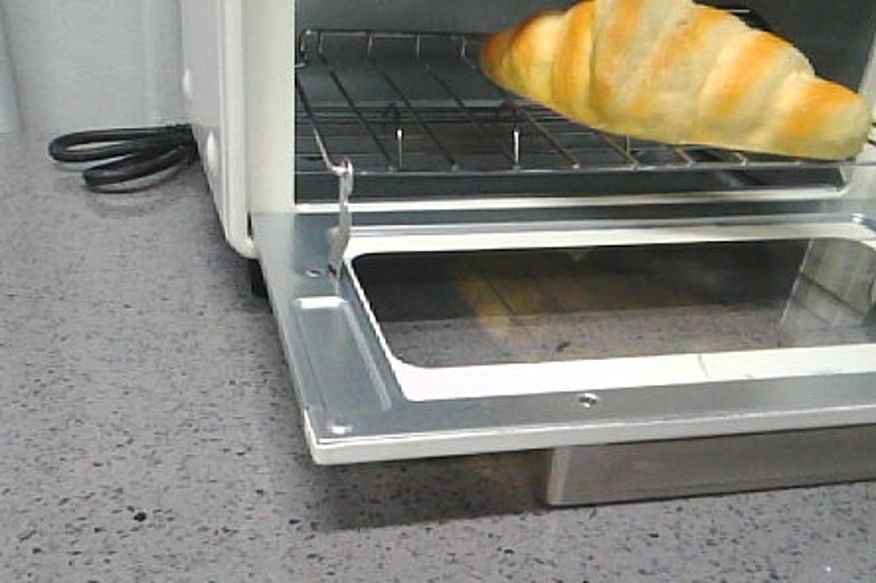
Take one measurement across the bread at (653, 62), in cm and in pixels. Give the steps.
Real size ≈ 14.8 cm
Edge pixels: (495, 34), (863, 99)
Size in pixels = √((863 − 495)² + (99 − 34)²) = 374 px
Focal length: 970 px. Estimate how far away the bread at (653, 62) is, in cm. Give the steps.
Depth = focal length × real size ÷ size in pixels = 970 × 14.8 ÷ 374 = 38.4 cm
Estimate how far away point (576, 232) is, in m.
0.400
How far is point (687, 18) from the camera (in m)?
0.368
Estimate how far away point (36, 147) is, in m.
0.588
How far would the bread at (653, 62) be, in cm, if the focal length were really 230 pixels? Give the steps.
Depth = focal length × real size ÷ size in pixels = 230 × 14.8 ÷ 374 = 9.1 cm
